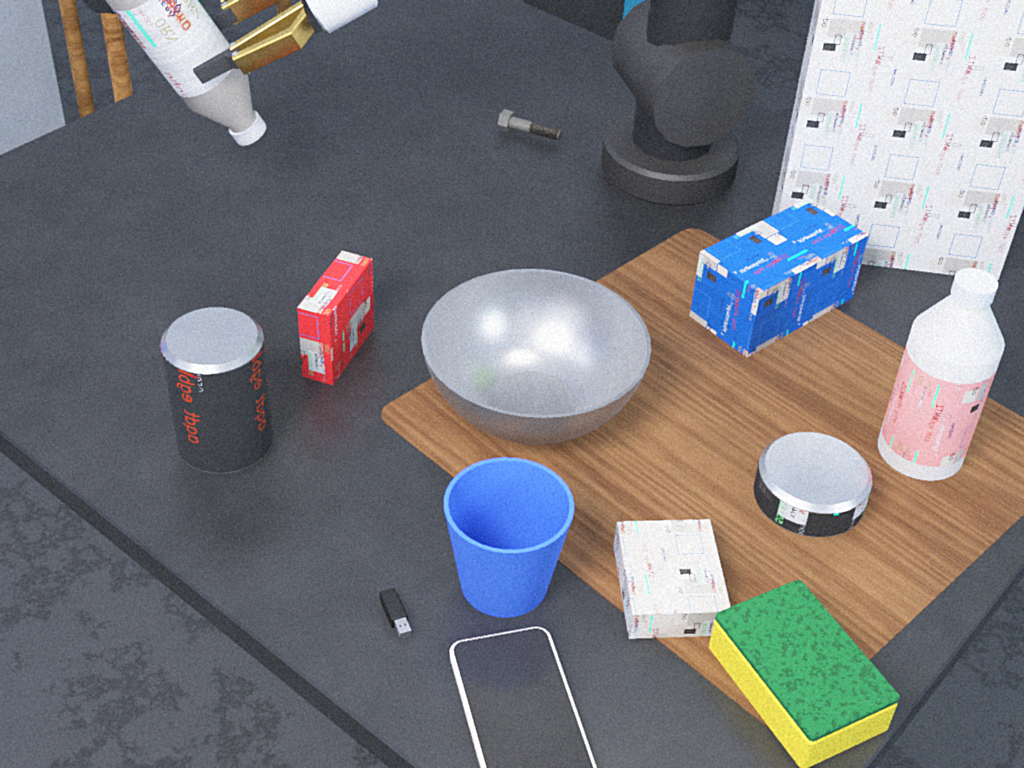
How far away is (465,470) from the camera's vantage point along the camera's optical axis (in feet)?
3.207

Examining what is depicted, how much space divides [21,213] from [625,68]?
1.916 feet

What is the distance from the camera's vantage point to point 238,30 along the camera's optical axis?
2.884 metres

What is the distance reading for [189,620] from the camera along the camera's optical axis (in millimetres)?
1763

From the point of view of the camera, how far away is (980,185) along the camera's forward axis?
48.92 inches

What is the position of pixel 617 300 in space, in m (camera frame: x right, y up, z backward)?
(0.086, 0.068, -1.148)

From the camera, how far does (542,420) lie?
104.0 cm

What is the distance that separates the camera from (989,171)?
4.042 feet

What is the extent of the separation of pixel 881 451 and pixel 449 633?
38.7 cm

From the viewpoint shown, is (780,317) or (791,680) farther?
(780,317)

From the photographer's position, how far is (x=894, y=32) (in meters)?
1.160

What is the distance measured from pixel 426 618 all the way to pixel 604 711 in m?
0.141

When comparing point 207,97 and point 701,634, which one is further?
point 207,97

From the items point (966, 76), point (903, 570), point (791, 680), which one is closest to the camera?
point (791, 680)

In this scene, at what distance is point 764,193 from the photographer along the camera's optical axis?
139.6cm

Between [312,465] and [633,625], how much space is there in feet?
0.939

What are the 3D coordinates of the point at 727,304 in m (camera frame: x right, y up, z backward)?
(0.183, 0.067, -1.197)

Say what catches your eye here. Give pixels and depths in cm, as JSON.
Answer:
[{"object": "can", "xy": [218, 389], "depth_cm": 101.8}, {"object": "bottle", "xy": [943, 381], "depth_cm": 104.0}]
